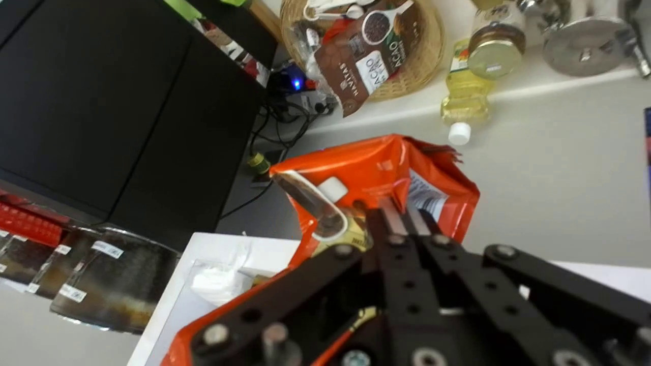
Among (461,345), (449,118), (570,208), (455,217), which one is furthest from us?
(449,118)

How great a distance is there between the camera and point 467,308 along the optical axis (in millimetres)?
100

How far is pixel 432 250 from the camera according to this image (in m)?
0.12

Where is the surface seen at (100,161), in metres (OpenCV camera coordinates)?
(-0.289, -0.028, 0.481)

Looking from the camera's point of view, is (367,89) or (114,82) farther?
(367,89)

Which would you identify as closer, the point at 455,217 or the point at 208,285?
the point at 455,217

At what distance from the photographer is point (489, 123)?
639 millimetres

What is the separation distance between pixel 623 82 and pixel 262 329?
0.65 metres

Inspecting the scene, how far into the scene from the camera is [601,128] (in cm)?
52.1

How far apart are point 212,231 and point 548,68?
1.950ft

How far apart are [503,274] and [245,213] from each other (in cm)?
80.5

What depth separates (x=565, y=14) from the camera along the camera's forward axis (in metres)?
0.49

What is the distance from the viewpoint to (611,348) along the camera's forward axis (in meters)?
0.10

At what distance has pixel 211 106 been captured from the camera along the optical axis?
615 millimetres

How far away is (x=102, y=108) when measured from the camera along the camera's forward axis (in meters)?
0.48

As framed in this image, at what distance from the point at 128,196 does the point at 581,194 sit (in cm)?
60.7

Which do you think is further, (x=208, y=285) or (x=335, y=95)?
(x=335, y=95)

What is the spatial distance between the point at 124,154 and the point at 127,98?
0.08 meters

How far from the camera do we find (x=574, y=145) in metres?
0.53

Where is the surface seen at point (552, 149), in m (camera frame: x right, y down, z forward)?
(0.333, -0.050, 0.549)

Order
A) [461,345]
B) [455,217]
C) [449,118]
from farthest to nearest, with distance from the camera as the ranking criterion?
[449,118], [455,217], [461,345]

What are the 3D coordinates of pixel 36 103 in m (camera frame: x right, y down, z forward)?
(-0.332, -0.092, 0.430)

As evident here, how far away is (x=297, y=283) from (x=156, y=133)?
0.51m
